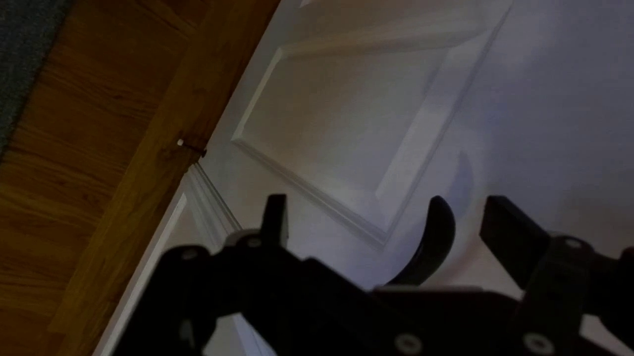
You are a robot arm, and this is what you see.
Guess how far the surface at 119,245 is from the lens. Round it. 1.03 m
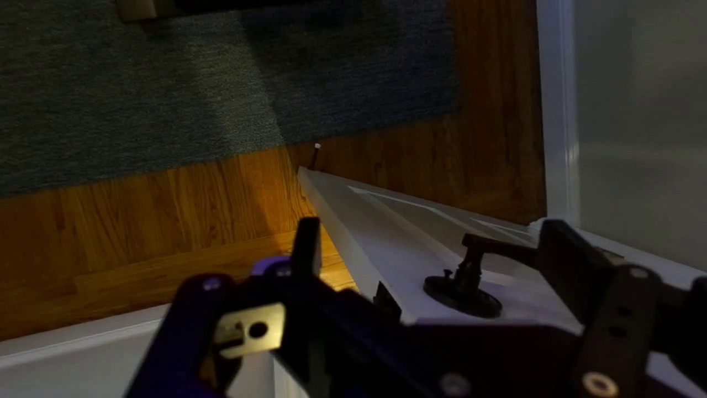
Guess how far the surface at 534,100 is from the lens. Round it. 1.32 m
